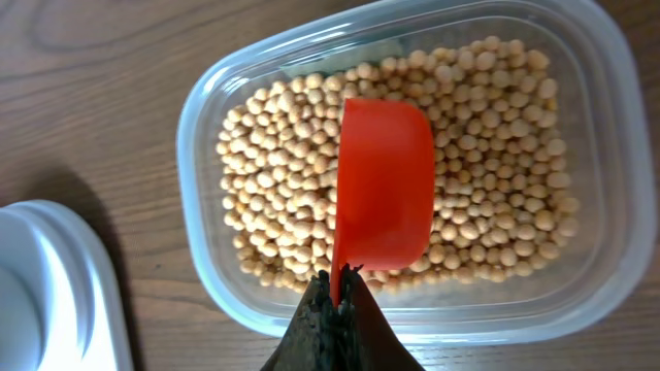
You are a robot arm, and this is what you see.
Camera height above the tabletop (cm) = 19
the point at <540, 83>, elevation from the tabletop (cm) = 5
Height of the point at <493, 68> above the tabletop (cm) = 5
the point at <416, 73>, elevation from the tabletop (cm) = 5
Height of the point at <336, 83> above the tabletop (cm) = 5
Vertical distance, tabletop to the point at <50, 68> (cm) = 0
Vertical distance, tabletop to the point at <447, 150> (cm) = 4
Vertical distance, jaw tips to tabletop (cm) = 10
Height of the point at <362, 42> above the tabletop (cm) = 6
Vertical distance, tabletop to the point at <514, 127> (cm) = 5
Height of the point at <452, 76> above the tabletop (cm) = 5
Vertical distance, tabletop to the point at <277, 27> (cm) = 0
